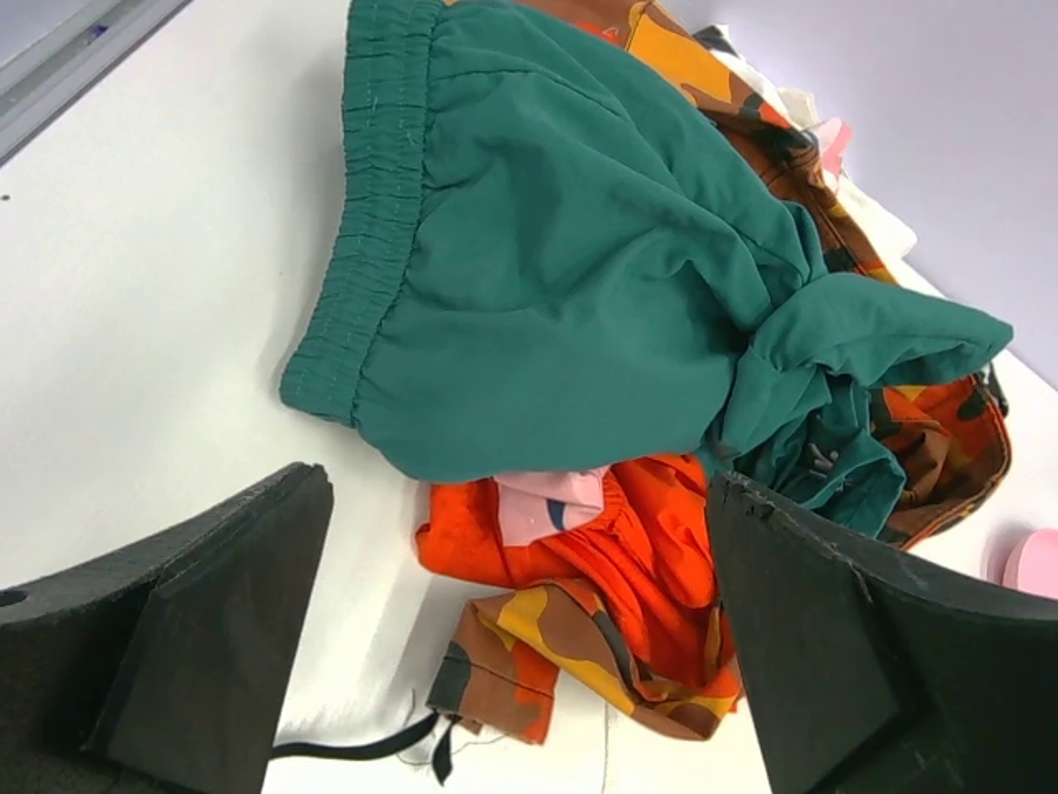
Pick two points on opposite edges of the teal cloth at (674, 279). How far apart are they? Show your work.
Real span ≈ 39.4 cm
Edges: (342, 218), (1007, 342)
Apparent span = √((1007 - 342)² + (342 - 218)²) = 676 px
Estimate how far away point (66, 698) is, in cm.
6.4
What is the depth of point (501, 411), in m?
0.308
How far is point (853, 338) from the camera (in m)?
0.340
